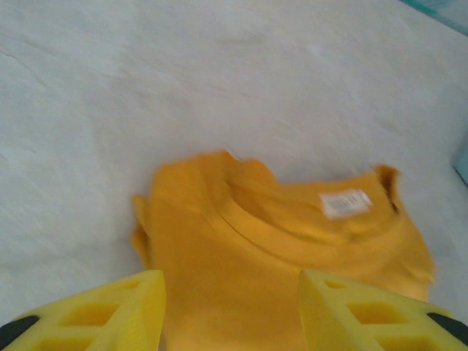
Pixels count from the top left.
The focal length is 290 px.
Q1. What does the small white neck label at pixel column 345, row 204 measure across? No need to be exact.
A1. 0.02 meters

